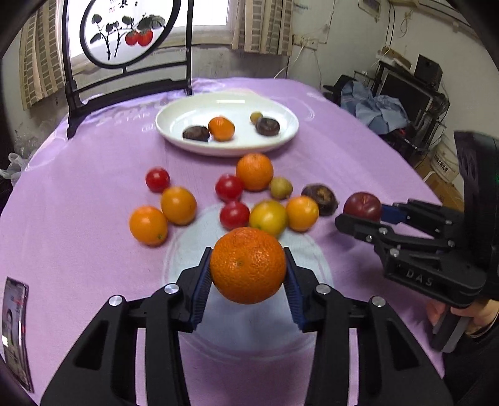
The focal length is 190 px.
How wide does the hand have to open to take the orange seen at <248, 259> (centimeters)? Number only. 4.1
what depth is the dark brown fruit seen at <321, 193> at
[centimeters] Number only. 21.0
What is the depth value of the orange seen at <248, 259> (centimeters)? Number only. 9.4
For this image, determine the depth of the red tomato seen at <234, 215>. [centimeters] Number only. 18.3
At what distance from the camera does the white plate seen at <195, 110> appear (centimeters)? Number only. 36.0
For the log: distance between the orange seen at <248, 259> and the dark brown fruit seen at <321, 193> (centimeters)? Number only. 15.0
